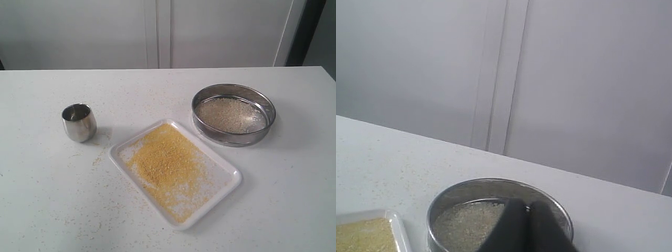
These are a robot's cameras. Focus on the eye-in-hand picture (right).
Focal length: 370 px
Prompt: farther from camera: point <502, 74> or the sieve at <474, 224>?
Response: Point <502, 74> is further away.

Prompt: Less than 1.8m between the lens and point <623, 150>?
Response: Yes.

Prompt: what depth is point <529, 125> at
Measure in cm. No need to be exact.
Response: It's 109cm away.

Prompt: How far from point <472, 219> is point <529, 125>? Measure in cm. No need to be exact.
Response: Around 55cm, point to point.

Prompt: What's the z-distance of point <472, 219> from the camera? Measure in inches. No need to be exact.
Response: Close to 23in.

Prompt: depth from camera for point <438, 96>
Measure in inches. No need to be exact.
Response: Looks like 45in.

